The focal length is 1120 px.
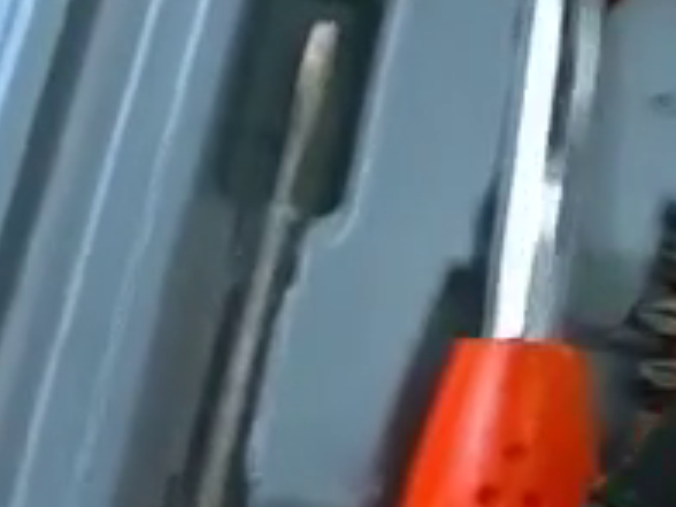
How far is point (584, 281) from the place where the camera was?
0.439 ft

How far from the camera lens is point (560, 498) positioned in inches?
4.60

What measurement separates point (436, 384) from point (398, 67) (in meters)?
0.038

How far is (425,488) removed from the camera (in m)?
0.120

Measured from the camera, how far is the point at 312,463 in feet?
0.409

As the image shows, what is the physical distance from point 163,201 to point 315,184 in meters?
0.017

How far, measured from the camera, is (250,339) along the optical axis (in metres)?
0.129

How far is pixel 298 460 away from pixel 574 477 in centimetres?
2.9

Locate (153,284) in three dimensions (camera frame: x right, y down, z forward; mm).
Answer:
(-18, 3, 125)

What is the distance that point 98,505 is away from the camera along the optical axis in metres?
0.126

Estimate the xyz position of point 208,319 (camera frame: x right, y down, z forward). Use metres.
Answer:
(-0.013, 0.007, 0.132)

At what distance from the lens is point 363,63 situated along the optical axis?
0.139m

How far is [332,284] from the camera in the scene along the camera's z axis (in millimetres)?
128

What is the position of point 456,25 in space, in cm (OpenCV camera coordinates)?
(1.5, -2.8, 13.6)

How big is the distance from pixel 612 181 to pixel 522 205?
0.050 feet

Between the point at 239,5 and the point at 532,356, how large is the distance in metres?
0.051

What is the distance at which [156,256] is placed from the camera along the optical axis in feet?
0.413

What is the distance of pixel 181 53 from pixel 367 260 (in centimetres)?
3.0
